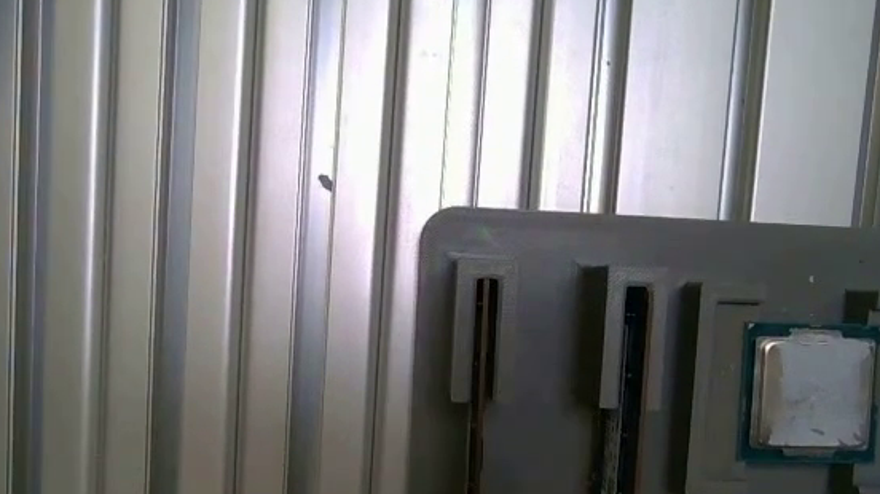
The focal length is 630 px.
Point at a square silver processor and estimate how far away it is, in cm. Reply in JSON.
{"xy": [813, 373], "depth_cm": 16.1}
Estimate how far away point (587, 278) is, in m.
0.169
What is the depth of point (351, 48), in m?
0.173
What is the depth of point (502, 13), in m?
0.173
